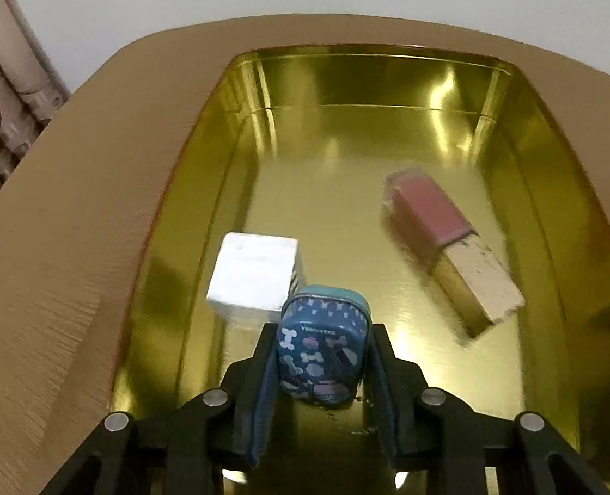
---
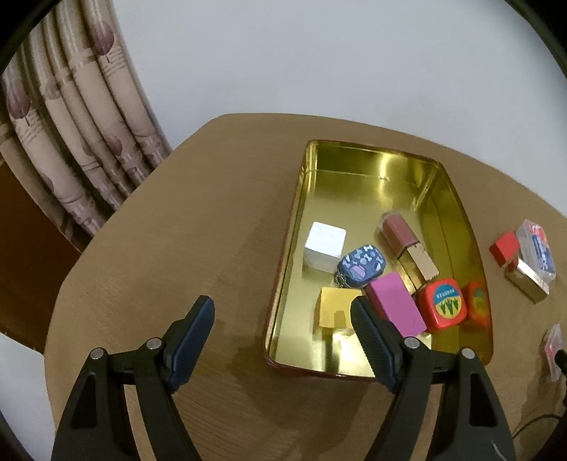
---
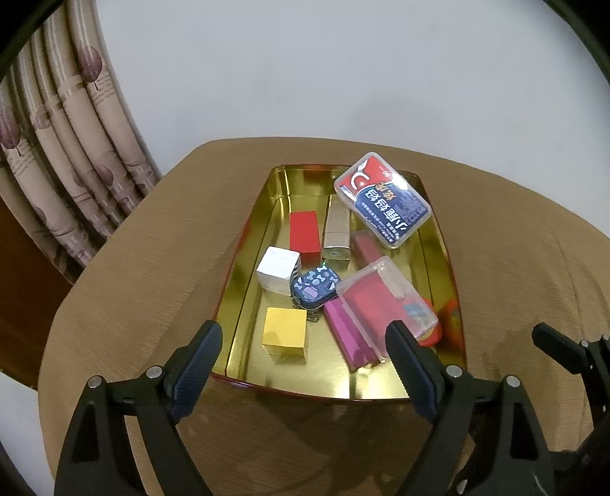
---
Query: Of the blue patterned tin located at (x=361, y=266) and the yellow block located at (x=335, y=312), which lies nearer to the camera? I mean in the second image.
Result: yellow block
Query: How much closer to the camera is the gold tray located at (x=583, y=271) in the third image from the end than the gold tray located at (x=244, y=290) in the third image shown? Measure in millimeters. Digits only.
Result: 97
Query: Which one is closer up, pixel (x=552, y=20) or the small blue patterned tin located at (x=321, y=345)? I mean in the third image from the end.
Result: small blue patterned tin located at (x=321, y=345)
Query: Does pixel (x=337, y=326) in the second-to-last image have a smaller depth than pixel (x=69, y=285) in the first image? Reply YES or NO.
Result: YES
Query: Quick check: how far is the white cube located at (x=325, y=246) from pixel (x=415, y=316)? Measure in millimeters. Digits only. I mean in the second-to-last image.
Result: 97
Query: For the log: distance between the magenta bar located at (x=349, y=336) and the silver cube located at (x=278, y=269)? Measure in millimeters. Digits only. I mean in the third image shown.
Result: 81
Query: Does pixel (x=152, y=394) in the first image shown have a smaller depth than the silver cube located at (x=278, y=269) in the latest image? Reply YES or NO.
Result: YES
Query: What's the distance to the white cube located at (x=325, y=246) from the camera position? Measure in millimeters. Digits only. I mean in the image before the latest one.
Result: 174
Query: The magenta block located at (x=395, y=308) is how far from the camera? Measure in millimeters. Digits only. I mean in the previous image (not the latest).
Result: 153
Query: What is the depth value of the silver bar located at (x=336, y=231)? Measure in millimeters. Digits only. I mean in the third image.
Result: 232
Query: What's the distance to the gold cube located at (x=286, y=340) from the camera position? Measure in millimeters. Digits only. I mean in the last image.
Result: 159
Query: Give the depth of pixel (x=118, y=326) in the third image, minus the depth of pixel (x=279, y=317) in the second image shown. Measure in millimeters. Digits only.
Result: 40
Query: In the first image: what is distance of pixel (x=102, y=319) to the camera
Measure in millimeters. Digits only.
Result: 163
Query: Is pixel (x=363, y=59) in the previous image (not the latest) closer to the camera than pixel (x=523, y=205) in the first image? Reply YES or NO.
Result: NO
